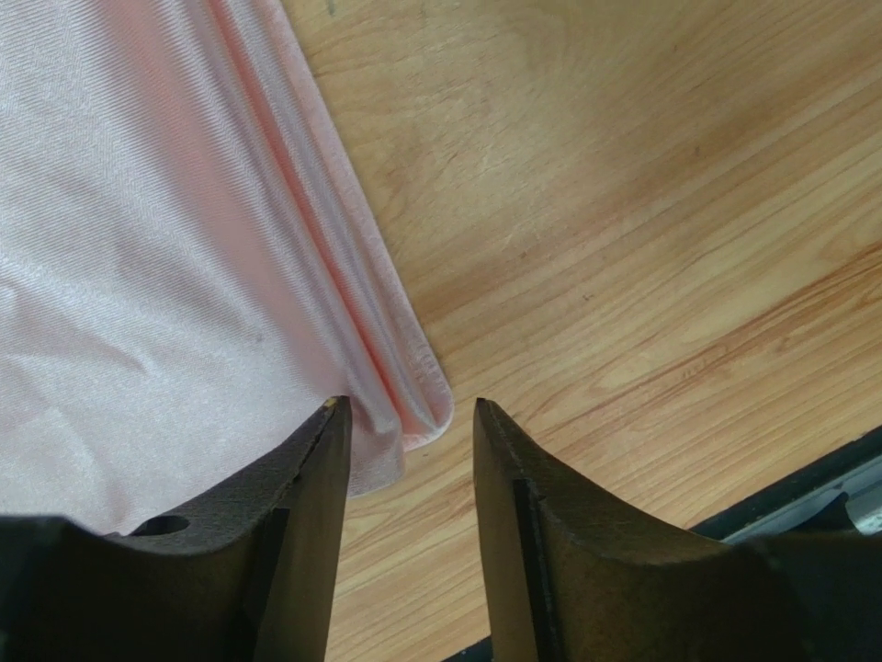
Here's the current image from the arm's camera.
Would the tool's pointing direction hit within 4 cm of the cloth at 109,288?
no
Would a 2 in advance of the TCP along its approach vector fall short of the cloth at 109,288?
no
